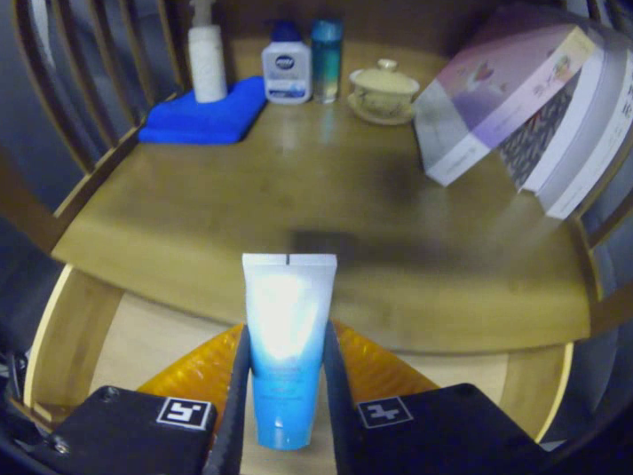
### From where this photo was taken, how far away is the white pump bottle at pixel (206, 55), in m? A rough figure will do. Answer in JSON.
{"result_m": 0.26}

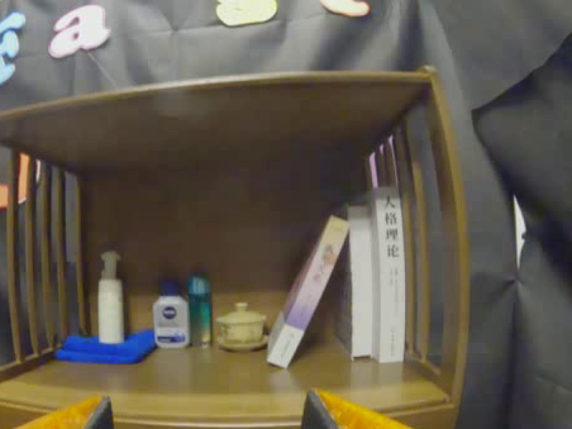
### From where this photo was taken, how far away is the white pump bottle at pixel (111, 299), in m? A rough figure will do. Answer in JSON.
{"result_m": 0.64}

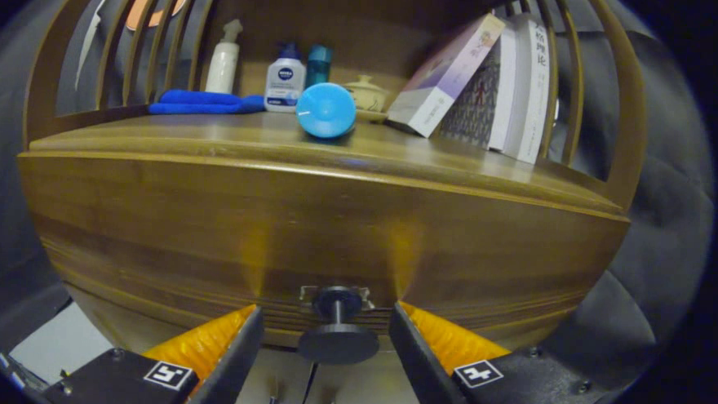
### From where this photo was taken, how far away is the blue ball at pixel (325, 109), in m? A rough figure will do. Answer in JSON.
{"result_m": 0.12}

